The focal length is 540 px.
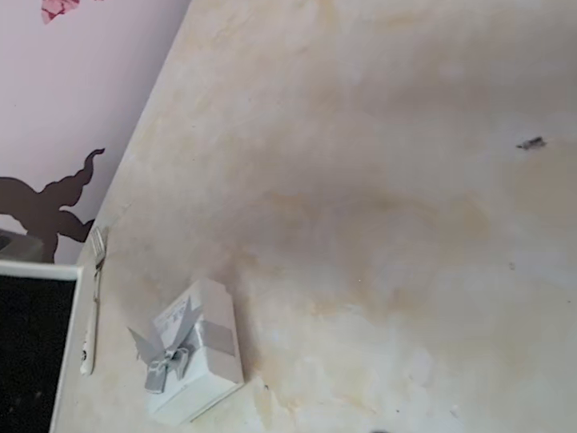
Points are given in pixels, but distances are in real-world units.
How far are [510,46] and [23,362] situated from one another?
0.306 meters

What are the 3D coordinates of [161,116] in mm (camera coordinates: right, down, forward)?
(-166, -122, 679)

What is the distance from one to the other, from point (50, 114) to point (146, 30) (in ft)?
0.621

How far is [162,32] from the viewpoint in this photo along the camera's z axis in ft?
2.591

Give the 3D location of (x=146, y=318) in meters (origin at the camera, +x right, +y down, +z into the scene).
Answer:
(-0.141, 0.093, 0.524)

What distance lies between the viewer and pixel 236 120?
53.1cm

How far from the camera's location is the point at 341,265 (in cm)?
37.1

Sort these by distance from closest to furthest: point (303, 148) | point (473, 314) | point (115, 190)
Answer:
point (473, 314)
point (303, 148)
point (115, 190)

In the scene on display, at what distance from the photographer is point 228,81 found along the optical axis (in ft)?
1.886

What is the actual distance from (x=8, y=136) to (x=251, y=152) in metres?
0.411

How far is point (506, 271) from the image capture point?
0.298 m

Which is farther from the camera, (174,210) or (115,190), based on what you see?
(115,190)

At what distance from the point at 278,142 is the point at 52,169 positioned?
0.428 meters

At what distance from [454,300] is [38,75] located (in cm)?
62.0

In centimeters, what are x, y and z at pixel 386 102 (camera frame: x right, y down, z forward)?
(6.1, -7.5, 39.5)

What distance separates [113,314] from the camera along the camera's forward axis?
0.580m

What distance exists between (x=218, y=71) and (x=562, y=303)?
0.419m

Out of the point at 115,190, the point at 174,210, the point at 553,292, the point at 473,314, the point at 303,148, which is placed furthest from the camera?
the point at 115,190

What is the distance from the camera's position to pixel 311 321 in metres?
0.372

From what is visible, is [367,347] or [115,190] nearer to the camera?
[367,347]

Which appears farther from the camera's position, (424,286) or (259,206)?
(259,206)

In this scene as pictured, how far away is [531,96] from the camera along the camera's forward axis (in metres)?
0.321

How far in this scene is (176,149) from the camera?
0.606m
